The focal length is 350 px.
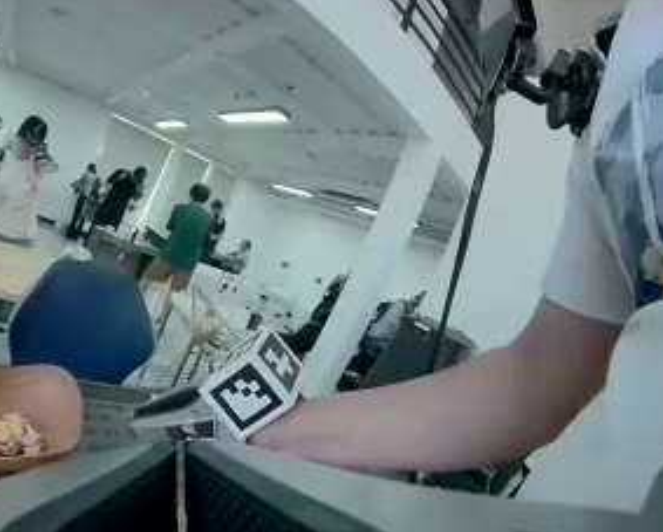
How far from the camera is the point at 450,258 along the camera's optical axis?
11.990 feet

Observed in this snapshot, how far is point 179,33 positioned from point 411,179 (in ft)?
8.064

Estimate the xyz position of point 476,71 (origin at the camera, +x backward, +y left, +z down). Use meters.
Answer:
(-3.773, -1.675, -2.010)

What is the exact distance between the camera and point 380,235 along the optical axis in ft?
10.334

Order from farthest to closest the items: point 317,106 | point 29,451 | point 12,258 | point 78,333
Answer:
point 317,106
point 12,258
point 78,333
point 29,451

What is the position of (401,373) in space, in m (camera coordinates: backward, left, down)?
(-2.833, -0.563, 0.811)

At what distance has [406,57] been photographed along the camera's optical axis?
8.583 feet

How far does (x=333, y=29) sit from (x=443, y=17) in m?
1.753

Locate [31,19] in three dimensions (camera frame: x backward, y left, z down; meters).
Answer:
(-2.630, 3.165, -3.076)

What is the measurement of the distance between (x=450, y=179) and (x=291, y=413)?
374.6 centimetres

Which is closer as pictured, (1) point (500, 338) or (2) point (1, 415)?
(2) point (1, 415)

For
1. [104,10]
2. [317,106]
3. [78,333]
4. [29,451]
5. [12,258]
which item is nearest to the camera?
[29,451]

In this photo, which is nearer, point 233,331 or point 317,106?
point 233,331

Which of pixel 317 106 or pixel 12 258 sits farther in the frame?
pixel 317 106

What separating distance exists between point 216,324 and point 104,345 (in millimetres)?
1000

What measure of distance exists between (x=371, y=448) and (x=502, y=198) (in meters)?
3.673

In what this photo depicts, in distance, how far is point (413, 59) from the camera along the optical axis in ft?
8.808

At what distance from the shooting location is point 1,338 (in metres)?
1.689

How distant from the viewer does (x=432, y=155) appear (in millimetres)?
3166

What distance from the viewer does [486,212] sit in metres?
3.602

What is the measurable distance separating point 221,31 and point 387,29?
4.494ft

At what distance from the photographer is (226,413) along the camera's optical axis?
1.032ft

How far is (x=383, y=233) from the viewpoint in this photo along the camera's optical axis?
314.8 centimetres
